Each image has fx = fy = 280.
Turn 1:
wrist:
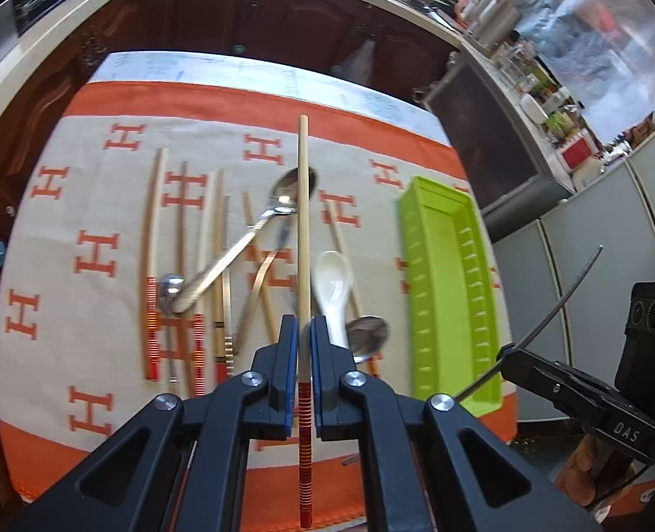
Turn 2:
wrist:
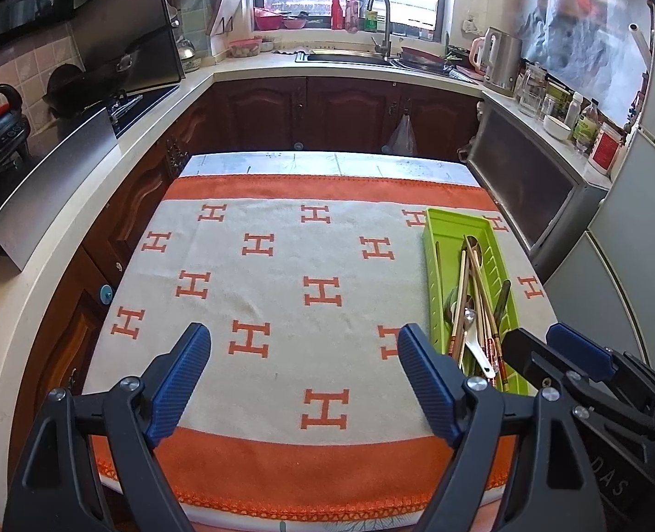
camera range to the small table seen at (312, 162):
56.5 cm
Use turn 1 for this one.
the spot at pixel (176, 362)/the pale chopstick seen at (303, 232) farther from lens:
The spot at pixel (176, 362)
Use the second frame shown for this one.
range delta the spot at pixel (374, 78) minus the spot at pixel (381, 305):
51.6 cm
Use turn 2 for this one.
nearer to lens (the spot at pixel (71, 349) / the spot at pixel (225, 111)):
The spot at pixel (71, 349)
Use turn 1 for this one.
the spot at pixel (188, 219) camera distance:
24.8 cm
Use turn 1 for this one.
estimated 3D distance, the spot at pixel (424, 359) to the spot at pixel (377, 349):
5.9 cm
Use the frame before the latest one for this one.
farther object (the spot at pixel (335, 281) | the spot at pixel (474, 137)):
The spot at pixel (474, 137)
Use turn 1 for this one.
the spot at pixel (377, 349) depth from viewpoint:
26.5 cm
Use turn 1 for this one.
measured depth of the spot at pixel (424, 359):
27.7 cm
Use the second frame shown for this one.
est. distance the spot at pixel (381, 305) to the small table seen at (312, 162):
35.2 cm
